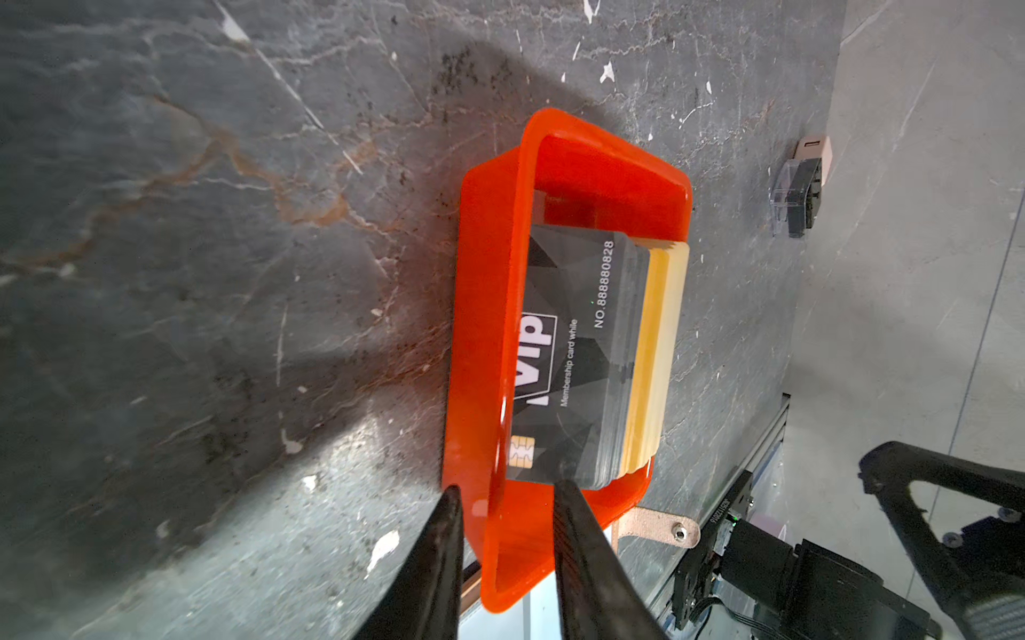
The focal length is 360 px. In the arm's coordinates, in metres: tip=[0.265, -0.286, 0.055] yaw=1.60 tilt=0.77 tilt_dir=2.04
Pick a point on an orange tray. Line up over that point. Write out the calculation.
Orange tray: pixel (631, 178)
Where the gripper would land: (492, 497)
Offset right in the picture ≈ 0.064 m
Offset up in the picture ≈ 0.085 m
Picture right, in the arm's axes = (cos(yaw), sin(yaw)) = (cos(1.60), sin(1.60)) = (-0.029, 1.000)
Picture up, in the arm's axes = (-sin(yaw), cos(yaw)) = (-1.000, -0.029)
Move = offset right · picture right + offset up · picture up = 0.064 · (-0.029, 1.000) + 0.085 · (-1.000, -0.029) = (-0.087, 0.062) m
Goal = tip + move = (0.265, -0.286) + (-0.087, 0.062) = (0.178, -0.224) m
Distance to move = √((-0.087)² + 0.062²) = 0.107 m
Lined up before moving (within 0.02 m)? 0.107 ≥ 0.02, so no
